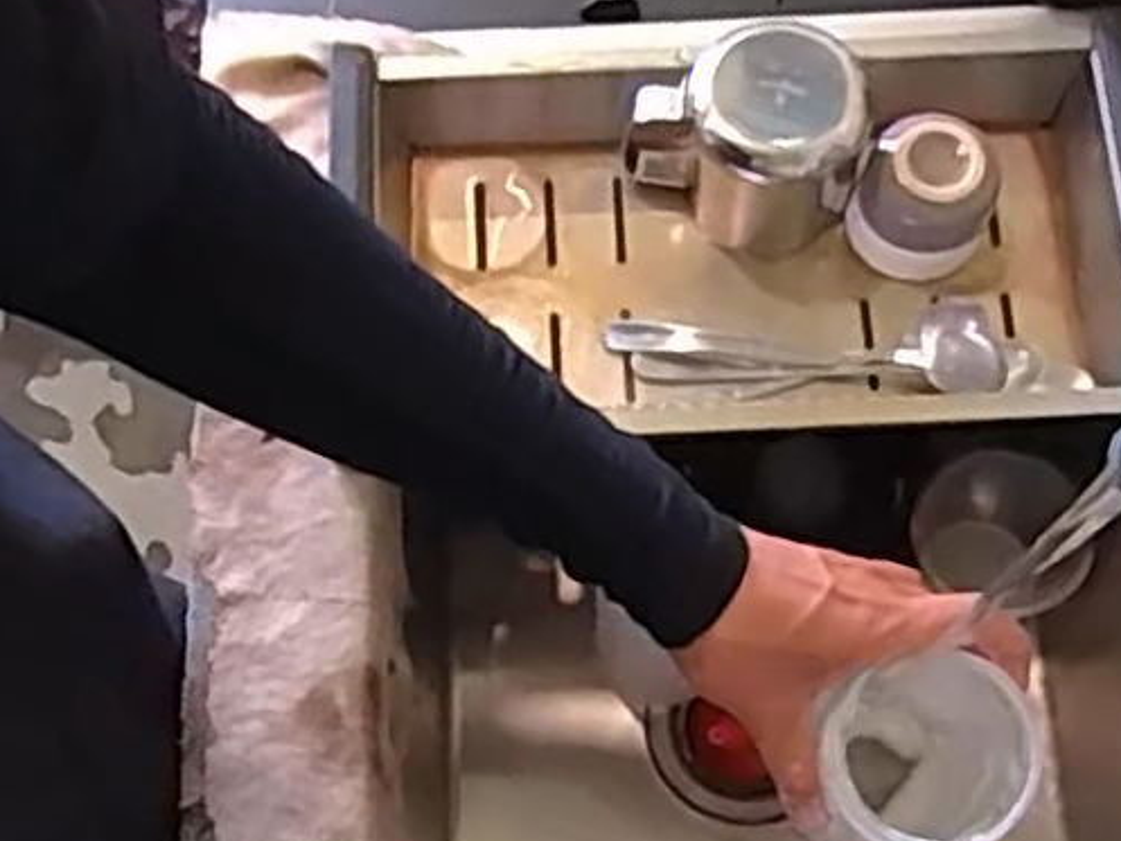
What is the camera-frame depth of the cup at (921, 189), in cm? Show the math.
Edges: (923, 112), (923, 286)
True size across the view: about 8.2 cm
Size in the image = 286 - 112 = 174 px
Focal length: about 1410 px
Depth = focal length * true size / size in the image = 1410 * 8.2 / 174 = 66.4 cm
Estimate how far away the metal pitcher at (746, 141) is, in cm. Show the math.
Edges: (625, 141), (867, 141)
True size across the view: about 11.4 cm
Size in the image = 867 - 625 = 242 px
Depth = focal length * true size / size in the image = 1410 * 11.4 / 242 = 66.4 cm
